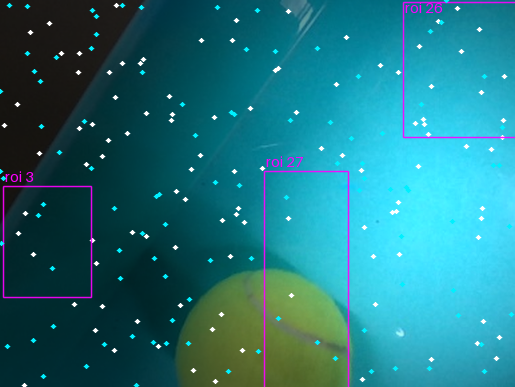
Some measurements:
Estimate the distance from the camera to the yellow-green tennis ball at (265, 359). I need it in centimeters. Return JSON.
{"estimate_cm": 18.6}
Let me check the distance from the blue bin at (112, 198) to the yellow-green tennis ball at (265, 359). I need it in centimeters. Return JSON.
{"estimate_cm": 7.9}
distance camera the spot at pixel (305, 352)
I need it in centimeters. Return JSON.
{"estimate_cm": 18.9}
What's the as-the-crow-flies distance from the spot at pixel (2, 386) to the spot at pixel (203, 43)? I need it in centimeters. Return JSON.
{"estimate_cm": 15.4}
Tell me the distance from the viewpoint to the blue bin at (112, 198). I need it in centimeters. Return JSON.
{"estimate_cm": 17.3}
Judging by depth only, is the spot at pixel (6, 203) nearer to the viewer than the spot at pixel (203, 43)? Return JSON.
{"estimate": false}
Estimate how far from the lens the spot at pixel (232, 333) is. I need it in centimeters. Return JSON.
{"estimate_cm": 19.0}
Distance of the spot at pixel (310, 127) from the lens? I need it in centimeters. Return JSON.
{"estimate_cm": 21.5}
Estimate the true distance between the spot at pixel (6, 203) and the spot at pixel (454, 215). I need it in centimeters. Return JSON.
{"estimate_cm": 19.7}
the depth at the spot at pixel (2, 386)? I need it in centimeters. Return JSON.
{"estimate_cm": 20.2}
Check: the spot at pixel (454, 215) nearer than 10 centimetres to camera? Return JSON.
{"estimate": false}
